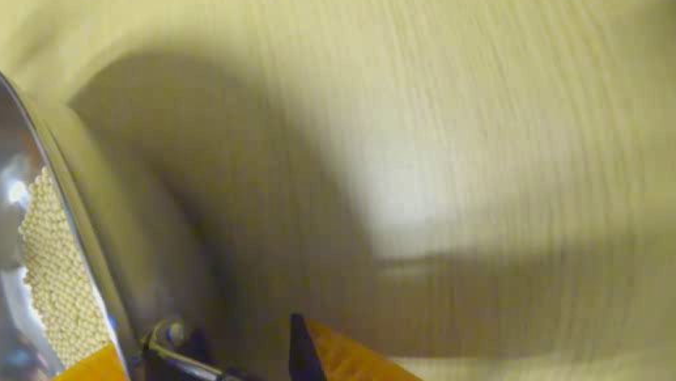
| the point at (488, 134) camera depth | 0.139 m |
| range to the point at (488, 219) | 0.142 m |
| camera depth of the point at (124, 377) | 0.095 m |
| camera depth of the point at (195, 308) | 0.129 m |
